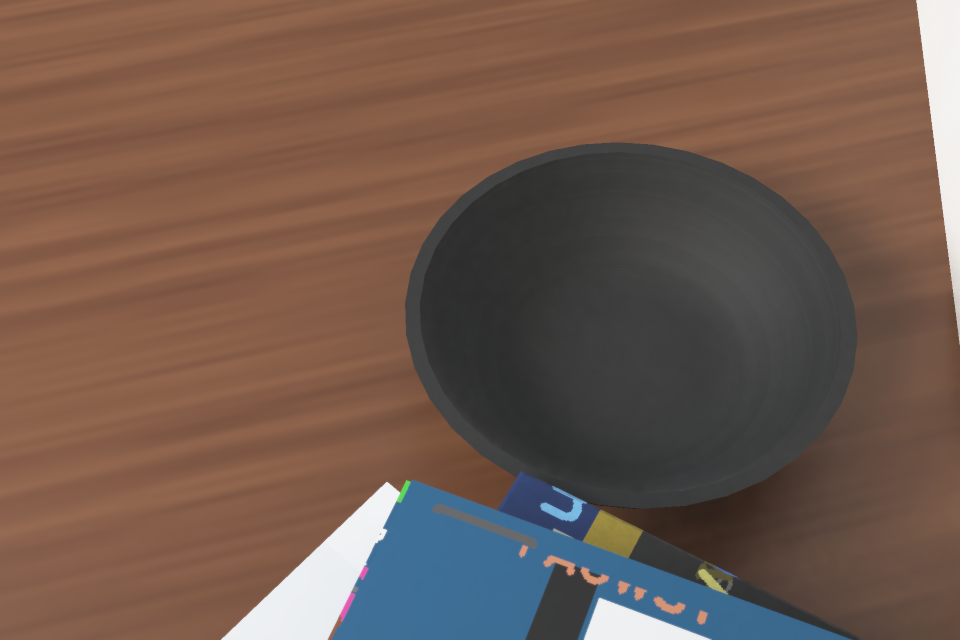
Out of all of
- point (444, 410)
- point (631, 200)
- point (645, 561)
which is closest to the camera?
point (645, 561)

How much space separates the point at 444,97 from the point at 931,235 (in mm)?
126

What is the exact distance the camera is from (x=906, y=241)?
0.272 meters

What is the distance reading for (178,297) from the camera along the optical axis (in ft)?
0.875

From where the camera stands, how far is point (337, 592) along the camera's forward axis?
177 mm

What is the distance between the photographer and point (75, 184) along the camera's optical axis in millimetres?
288

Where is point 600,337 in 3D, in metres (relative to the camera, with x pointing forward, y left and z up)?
(0.253, -0.026, -0.004)

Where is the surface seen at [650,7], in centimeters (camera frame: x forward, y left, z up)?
(32.2, -4.8, 8.7)

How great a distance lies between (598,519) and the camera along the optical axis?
7.89 inches

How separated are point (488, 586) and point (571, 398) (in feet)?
0.286

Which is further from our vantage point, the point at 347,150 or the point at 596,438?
the point at 347,150

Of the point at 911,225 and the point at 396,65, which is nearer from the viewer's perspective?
the point at 911,225

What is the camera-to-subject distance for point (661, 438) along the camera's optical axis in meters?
0.238

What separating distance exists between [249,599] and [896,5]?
0.770 feet

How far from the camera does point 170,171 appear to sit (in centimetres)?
29.0

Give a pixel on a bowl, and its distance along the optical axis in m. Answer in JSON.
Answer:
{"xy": [631, 324], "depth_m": 0.255}

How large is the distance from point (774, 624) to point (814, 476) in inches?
3.35

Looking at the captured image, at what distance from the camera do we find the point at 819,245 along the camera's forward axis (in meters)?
0.240
